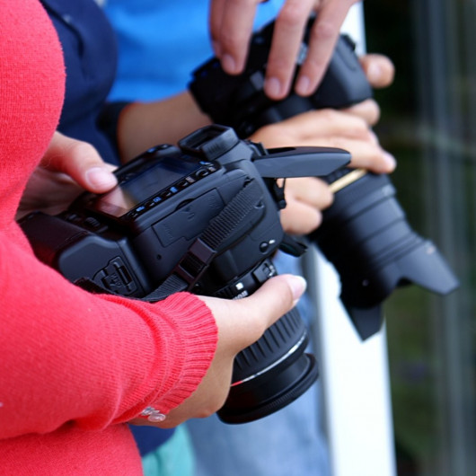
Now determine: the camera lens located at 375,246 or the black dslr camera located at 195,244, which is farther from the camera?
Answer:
camera lens
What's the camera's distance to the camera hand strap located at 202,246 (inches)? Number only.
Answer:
25.6
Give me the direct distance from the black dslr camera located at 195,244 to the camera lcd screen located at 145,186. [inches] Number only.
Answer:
2.4
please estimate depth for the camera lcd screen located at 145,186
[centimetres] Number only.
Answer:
68.7
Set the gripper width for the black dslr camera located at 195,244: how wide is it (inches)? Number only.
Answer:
4.8
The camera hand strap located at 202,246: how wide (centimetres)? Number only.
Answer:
1.6
